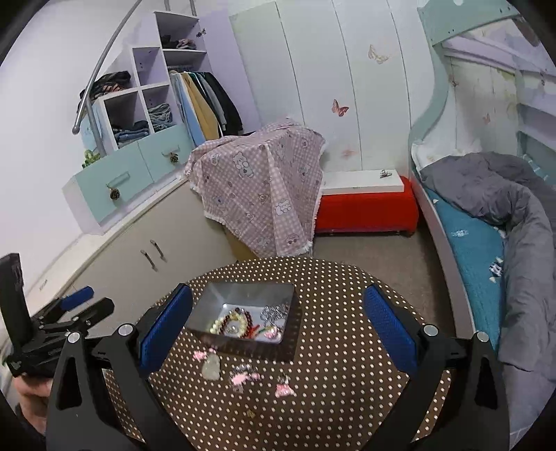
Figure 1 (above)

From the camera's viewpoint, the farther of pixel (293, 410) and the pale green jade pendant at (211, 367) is the pale green jade pendant at (211, 367).
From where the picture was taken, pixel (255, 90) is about 53.9 in away.
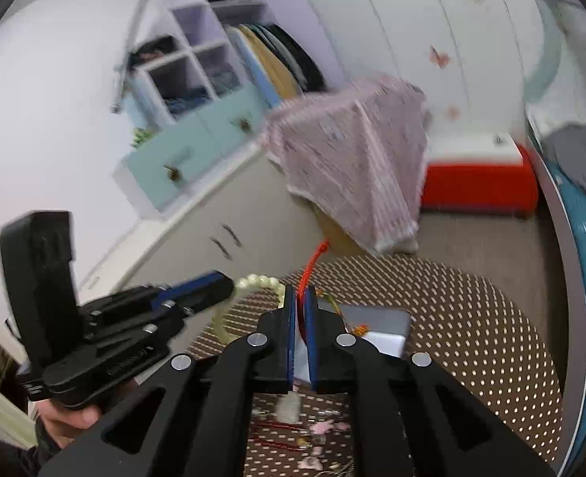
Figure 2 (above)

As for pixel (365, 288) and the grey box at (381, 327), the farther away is pixel (365, 288).
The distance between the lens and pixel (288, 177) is 42.8 in.
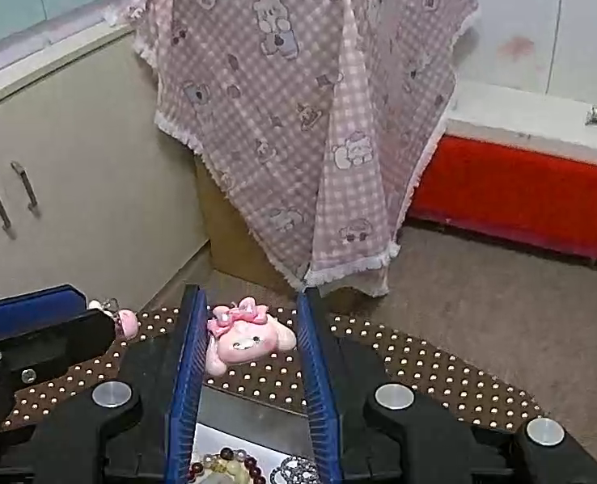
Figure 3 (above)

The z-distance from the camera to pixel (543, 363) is 44.1 in.
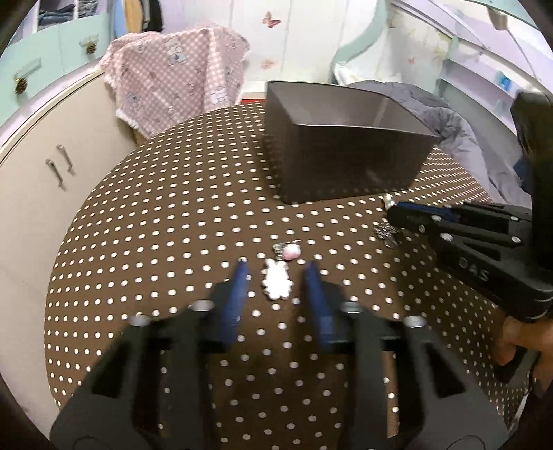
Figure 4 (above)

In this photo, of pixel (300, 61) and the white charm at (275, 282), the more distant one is pixel (300, 61).
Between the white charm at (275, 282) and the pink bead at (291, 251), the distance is 0.9 in.
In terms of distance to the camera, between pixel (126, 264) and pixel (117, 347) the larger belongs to pixel (126, 264).
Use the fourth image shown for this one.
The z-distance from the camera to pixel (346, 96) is 7.5 in.
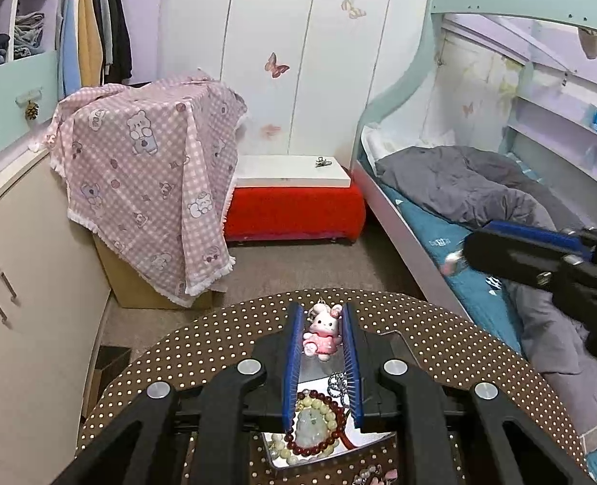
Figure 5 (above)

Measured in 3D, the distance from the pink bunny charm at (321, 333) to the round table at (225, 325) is 9.0 in.
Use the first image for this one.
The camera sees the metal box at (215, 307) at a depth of 13.0 in.
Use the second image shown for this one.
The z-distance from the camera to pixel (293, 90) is 43.0 in.
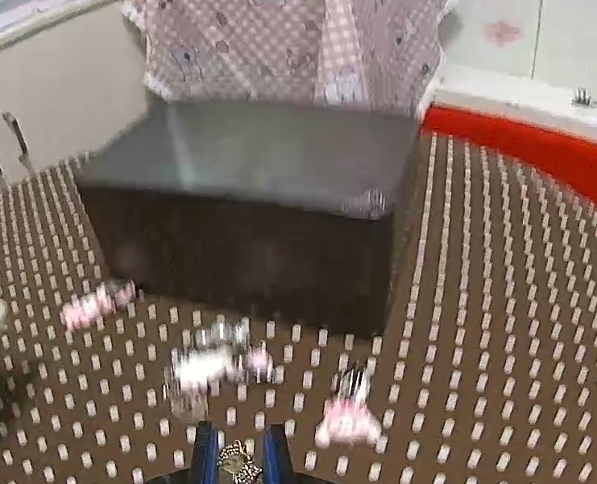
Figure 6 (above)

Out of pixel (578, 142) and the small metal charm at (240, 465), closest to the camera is the small metal charm at (240, 465).
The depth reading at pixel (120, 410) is 7.3 in.
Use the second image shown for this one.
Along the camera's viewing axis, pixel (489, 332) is 7.5 in out.
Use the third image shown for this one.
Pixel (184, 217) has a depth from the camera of 50.8 in.
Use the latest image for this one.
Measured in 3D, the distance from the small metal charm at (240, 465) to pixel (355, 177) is 4.5 in.
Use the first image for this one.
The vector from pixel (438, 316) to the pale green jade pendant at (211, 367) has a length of 42.4 in.
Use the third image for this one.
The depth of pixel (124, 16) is 36.2 in.
